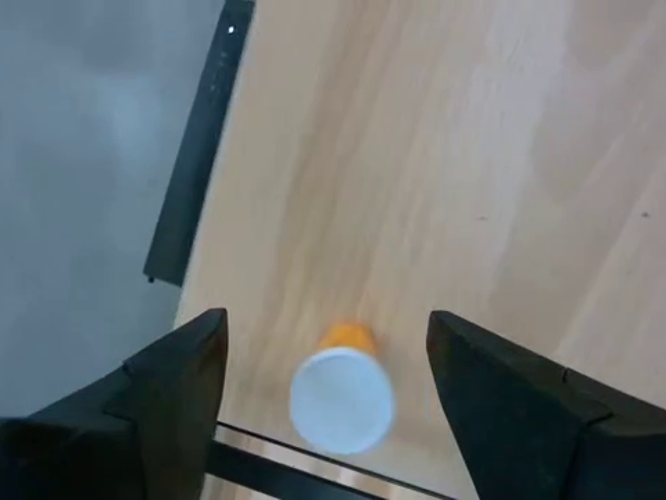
Say the depth of the point at (99, 464). (Unit: millimeters) 45 mm
If you measured from the camera, would the point at (11, 47) or the orange bottle at (343, 396) be closer? The orange bottle at (343, 396)
what depth is the point at (336, 367) at
(Unit: millimeters) 136 mm
How far is the point at (597, 190) from where the picture was taken, in millimeters? 165 mm
